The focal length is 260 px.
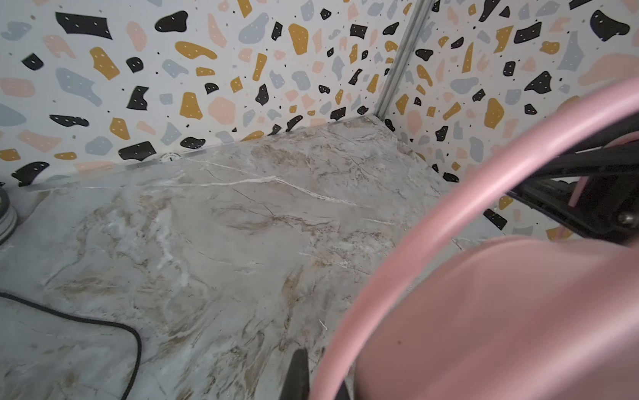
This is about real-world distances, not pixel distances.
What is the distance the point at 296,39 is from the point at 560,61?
20.21 inches

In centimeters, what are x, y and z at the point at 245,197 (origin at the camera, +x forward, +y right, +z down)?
(48.6, -14.0, -0.2)

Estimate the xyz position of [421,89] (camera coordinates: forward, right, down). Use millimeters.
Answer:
(738, 284, -285)

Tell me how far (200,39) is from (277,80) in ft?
0.557

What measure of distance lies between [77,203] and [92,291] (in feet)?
0.506

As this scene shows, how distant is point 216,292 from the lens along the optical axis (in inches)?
14.29

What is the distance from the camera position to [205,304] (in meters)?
0.350

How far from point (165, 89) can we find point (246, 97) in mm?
151

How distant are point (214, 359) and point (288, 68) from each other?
52.7cm

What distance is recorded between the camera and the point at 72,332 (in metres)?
0.296

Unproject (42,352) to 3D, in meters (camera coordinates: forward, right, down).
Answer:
(0.278, -0.317, 0.162)

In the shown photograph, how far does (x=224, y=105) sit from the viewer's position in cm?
54.4

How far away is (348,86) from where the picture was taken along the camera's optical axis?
2.335 ft

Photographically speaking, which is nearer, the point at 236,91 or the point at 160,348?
the point at 160,348

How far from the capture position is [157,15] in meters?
0.394

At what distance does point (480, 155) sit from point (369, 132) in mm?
287

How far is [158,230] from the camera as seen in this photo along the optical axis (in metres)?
0.405

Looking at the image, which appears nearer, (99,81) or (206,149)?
(99,81)

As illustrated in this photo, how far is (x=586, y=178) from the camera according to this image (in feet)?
0.557

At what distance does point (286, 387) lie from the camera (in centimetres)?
7.1

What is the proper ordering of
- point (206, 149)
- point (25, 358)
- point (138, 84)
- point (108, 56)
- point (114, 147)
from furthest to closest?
1. point (206, 149)
2. point (114, 147)
3. point (138, 84)
4. point (108, 56)
5. point (25, 358)

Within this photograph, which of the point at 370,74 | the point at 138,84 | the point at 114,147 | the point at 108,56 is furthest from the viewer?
the point at 370,74

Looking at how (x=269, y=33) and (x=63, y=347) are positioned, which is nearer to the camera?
(x=63, y=347)
